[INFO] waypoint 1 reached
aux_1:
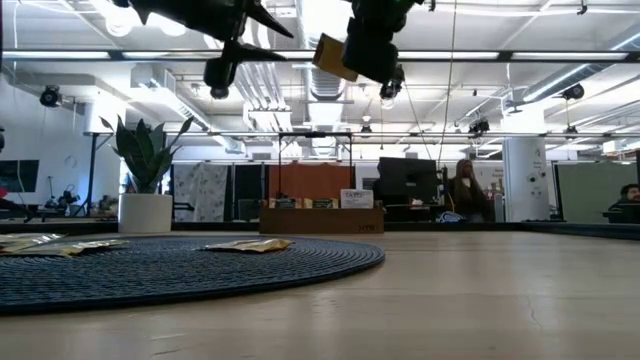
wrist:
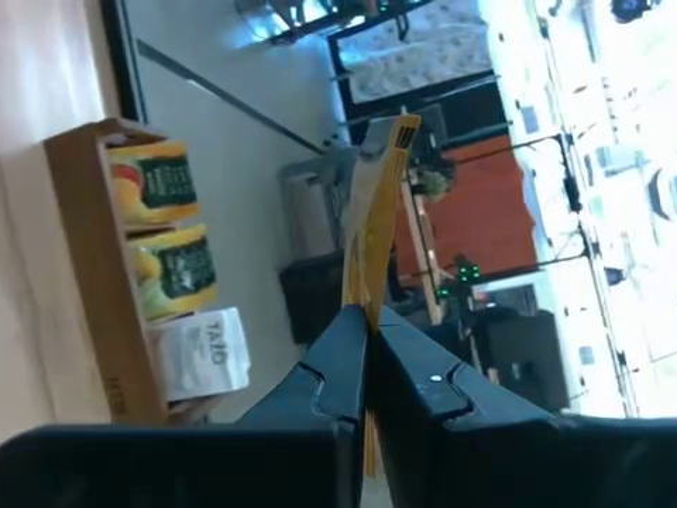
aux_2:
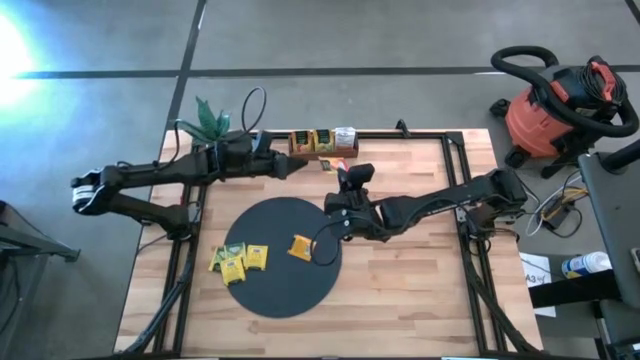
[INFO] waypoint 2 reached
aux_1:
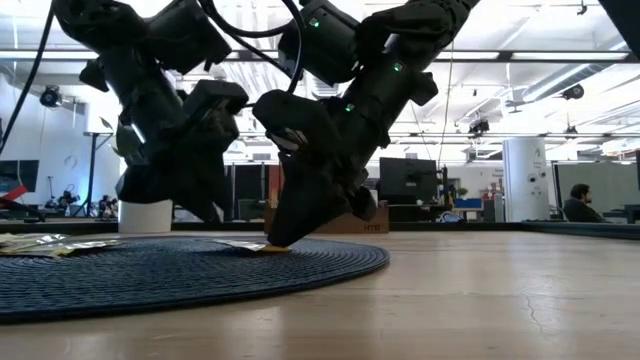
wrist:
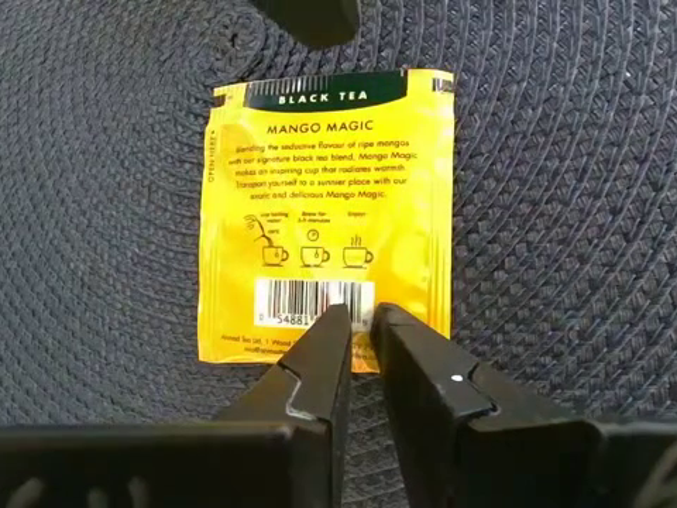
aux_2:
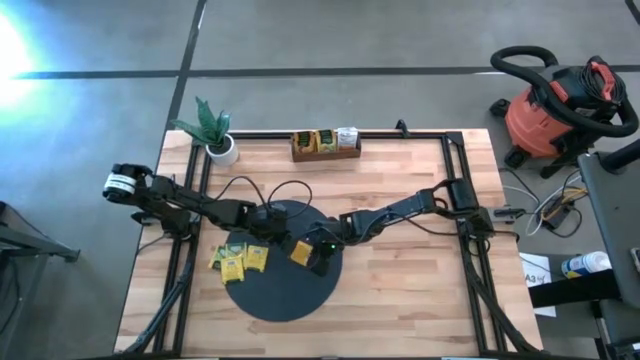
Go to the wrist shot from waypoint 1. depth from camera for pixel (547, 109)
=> 3.5m.
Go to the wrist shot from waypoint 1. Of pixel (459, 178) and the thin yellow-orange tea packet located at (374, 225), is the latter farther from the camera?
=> Nope.
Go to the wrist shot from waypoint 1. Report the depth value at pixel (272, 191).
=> 3.0m.
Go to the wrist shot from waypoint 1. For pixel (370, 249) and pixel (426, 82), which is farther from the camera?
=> Pixel (426, 82).
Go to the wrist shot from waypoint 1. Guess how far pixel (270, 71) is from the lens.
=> 3.4m.
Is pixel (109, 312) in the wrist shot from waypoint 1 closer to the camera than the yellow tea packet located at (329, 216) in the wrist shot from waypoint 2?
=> Nope.
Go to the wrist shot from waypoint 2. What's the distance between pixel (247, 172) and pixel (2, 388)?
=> 0.1m.
